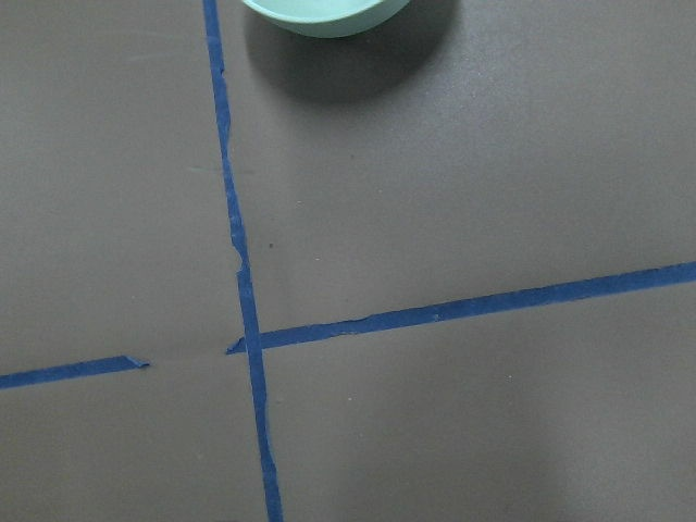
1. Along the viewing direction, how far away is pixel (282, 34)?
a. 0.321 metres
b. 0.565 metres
a
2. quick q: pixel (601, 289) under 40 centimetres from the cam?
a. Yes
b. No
a
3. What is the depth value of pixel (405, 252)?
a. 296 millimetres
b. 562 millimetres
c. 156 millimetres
a
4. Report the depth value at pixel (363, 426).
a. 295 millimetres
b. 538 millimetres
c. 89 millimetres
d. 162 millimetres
a
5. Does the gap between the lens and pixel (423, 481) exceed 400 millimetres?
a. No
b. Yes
a
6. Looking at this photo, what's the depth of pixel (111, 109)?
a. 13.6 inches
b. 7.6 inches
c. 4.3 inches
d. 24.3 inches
a
